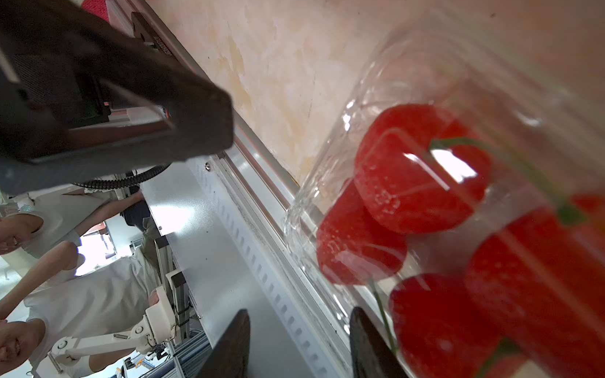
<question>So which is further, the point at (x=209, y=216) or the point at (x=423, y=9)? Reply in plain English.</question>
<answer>The point at (x=209, y=216) is the farther one.</answer>
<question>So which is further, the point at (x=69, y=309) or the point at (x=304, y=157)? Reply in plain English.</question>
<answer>The point at (x=69, y=309) is the farther one.</answer>
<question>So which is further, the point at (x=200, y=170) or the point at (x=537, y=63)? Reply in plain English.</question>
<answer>The point at (x=200, y=170) is the farther one.</answer>
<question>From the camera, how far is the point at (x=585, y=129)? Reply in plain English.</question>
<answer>Estimated at 2.6 inches.</answer>
